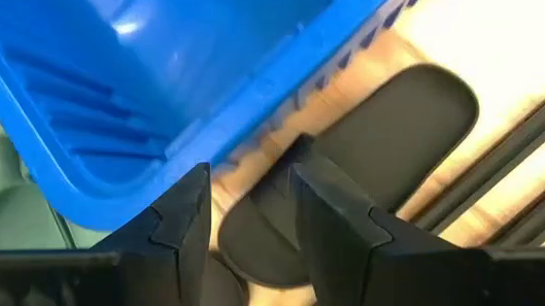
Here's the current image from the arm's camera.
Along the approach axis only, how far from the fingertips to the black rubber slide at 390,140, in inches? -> 7.5 inches
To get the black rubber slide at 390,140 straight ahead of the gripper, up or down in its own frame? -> down
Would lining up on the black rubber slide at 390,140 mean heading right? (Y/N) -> Y
